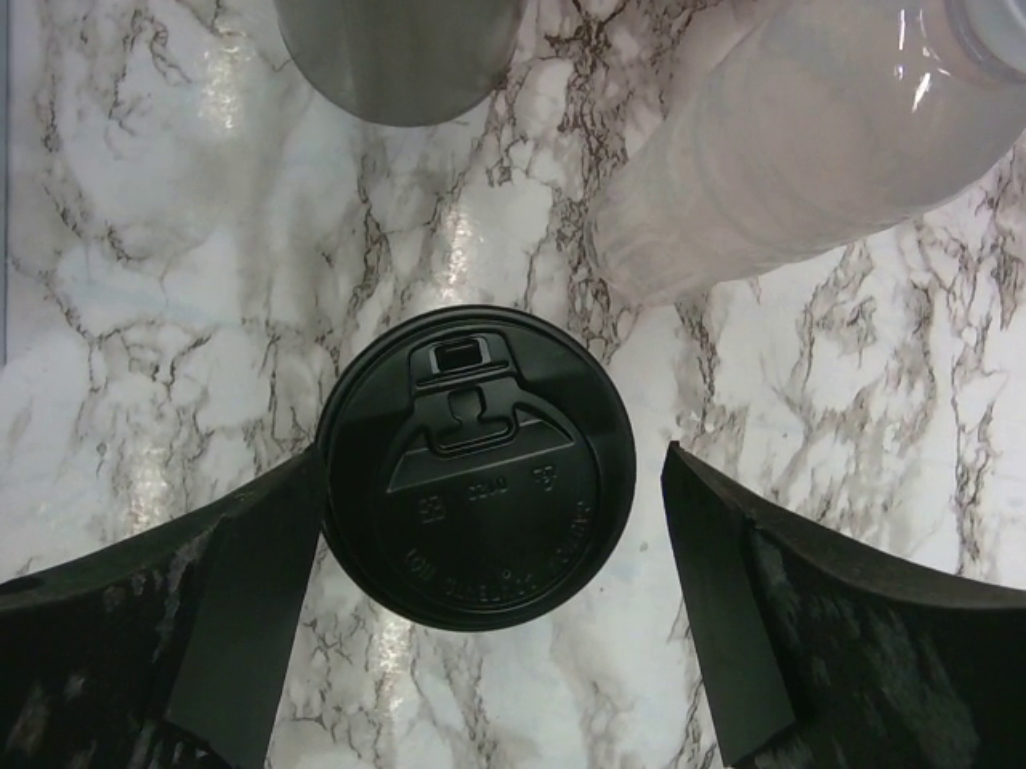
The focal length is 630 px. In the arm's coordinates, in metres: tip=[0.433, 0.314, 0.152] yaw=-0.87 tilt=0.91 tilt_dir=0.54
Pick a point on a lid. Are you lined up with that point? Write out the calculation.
Lid: at (475, 441)
Spot straight below the gripper: (481, 464)
Gap right in the image: about -0.001 m
Gap up in the image: about 0.006 m
Image right, in the arm's axes = (cos(yaw), sin(yaw)) = (cos(-0.87), sin(-0.87)) = (0.645, -0.764)
Image up, in the arm's axes = (-sin(yaw), cos(yaw)) = (0.764, 0.645)
Move = gap right * image right + gap up * image up = -0.001 * (0.645, -0.764) + 0.006 * (0.764, 0.645) = (0.004, 0.005) m
Target = tip + move = (0.433, 0.314) + (0.004, 0.005) = (0.437, 0.319) m
Distance to move = sqrt(0.004^2 + 0.005^2) = 0.006 m
Lined up (within 0.02 m)? 0.006 < 0.02, so yes
